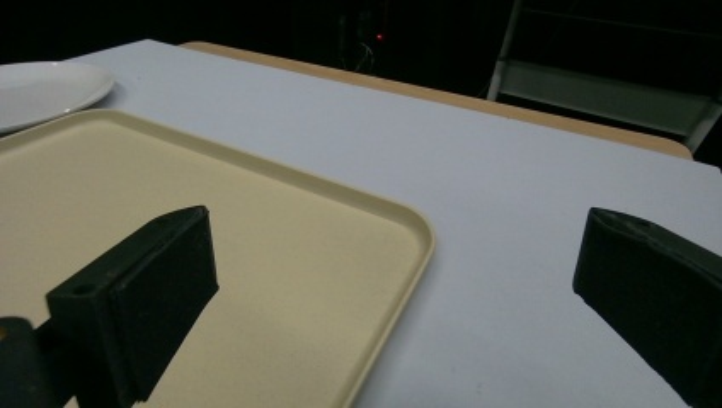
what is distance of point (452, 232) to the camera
About 27 cm.
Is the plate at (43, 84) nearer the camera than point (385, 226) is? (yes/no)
No.
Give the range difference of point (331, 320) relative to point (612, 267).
By about 12 cm.
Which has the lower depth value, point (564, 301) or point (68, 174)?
Closer: point (564, 301)
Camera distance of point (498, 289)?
Approximately 23 cm.
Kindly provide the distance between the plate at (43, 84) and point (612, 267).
About 56 cm, straight-line.
